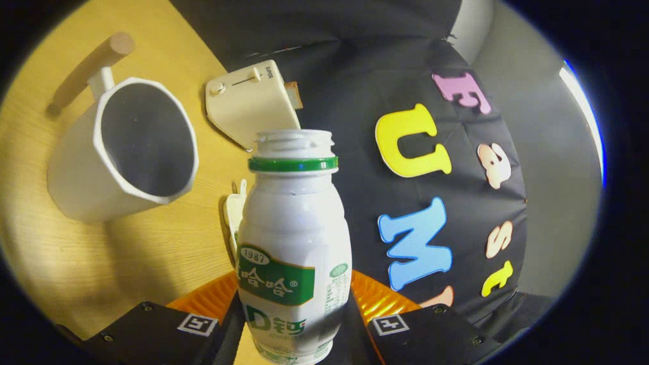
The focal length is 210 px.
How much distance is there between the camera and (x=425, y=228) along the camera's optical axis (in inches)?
29.39

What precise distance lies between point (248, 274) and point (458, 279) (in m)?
1.010

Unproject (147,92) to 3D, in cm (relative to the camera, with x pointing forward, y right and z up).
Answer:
(11.4, -14.4, 9.1)

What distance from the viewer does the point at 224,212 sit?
1.173 feet

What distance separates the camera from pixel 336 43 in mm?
915

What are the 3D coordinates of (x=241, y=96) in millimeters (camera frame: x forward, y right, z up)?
(337, -149, 184)

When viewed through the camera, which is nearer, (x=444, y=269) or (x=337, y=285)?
(x=337, y=285)

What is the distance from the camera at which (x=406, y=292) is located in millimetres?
693

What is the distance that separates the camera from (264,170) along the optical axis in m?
0.079

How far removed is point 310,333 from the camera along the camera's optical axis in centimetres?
8.4

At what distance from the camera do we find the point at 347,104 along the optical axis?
0.837 metres

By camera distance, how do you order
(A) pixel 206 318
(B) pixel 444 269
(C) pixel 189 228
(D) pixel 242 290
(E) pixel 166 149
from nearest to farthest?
(A) pixel 206 318 → (D) pixel 242 290 → (E) pixel 166 149 → (C) pixel 189 228 → (B) pixel 444 269

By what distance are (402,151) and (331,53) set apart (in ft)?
2.213

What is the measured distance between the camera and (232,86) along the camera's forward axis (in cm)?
34.1

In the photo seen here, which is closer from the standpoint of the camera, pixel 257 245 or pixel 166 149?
pixel 257 245

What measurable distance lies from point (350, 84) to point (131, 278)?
1.016 meters

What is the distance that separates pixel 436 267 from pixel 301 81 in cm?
108.7

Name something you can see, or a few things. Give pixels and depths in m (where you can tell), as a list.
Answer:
- cream toaster (250,104): 0.339 m
- white cup (128,149)
- bottle (292,249): 0.075 m
- worktop (93,262)
